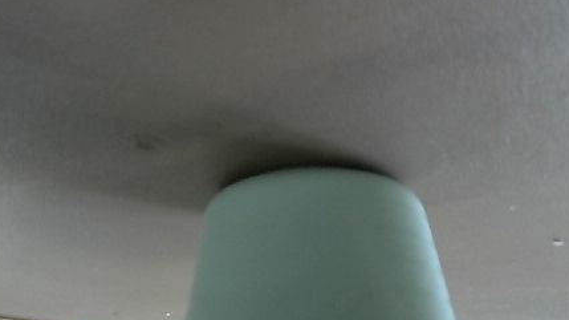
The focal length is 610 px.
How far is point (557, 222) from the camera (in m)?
0.186
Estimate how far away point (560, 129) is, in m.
0.129
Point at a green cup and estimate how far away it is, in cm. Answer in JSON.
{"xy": [320, 299], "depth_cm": 11.7}
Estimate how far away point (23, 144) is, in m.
0.136
